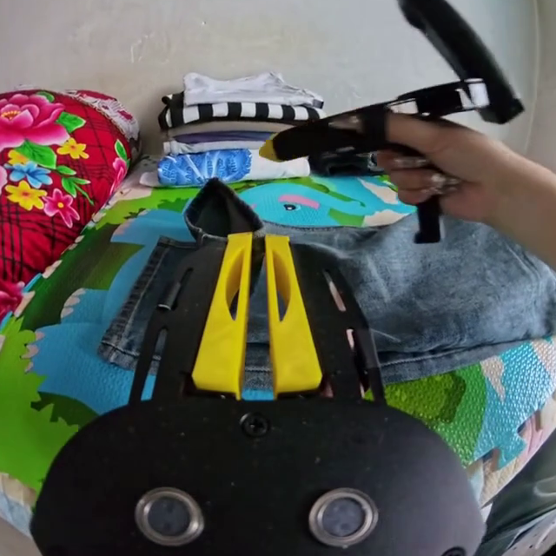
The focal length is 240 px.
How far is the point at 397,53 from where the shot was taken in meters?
0.683

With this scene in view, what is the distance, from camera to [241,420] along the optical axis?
53 millimetres

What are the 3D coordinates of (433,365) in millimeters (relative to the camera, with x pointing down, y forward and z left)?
(98, 227, -163)

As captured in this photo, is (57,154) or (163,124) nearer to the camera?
(57,154)

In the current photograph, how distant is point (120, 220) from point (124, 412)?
0.496 m

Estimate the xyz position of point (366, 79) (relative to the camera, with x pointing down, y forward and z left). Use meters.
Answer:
(-0.800, 0.759, -0.391)

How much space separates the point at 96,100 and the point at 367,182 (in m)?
0.905

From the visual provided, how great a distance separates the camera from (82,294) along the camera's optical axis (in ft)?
0.881

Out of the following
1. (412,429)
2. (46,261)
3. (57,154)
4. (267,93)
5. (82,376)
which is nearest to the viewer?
(412,429)

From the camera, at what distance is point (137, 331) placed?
23.7cm

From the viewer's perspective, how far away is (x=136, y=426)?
48mm

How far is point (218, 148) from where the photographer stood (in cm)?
55.4

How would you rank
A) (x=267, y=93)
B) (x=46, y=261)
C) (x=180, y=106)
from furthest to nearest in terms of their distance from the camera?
(x=267, y=93), (x=180, y=106), (x=46, y=261)

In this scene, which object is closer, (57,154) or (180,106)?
(57,154)

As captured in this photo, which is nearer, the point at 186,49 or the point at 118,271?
the point at 118,271

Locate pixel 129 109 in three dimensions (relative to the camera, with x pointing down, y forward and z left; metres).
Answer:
(-0.623, 0.670, 0.568)

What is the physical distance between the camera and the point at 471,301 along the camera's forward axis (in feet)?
0.816

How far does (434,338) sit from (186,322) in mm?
238

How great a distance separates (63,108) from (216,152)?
1.536 feet

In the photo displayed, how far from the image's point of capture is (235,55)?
2.053 ft

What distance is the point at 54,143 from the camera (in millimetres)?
345

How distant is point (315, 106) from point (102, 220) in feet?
2.015

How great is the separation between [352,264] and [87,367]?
13.03 inches
